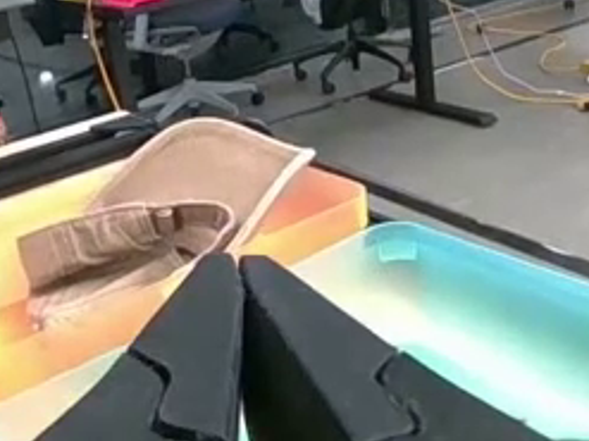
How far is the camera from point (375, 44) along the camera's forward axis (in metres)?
4.351

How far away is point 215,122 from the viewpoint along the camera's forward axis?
54.5 cm

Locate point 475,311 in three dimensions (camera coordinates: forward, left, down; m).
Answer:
(0.415, -0.089, 0.045)

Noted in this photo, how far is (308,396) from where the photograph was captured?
0.074m

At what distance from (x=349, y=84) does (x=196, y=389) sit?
4.369 m

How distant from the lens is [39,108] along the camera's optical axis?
3.510 metres

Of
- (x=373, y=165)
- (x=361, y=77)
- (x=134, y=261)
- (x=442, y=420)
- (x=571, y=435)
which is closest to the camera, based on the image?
(x=442, y=420)

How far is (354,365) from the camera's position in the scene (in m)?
0.076

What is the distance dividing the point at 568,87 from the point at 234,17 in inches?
64.22

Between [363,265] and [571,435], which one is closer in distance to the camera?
[571,435]

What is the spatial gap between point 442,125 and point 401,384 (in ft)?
12.107

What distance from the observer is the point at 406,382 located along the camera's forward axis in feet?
0.242

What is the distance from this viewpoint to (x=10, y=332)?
49.0 cm

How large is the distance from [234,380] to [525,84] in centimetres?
415.1

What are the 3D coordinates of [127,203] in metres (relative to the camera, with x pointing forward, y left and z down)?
(0.533, 0.117, -0.012)

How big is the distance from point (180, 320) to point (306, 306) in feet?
0.050

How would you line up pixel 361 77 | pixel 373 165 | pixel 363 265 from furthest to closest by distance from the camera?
pixel 361 77 > pixel 373 165 > pixel 363 265

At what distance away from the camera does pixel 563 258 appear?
99.72 inches

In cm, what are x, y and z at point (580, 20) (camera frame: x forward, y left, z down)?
(497.3, -173.2, -124.0)

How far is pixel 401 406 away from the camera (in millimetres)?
69

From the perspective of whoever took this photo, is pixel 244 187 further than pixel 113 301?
Yes

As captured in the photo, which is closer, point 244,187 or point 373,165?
point 244,187

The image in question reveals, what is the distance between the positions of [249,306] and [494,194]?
298.6 centimetres
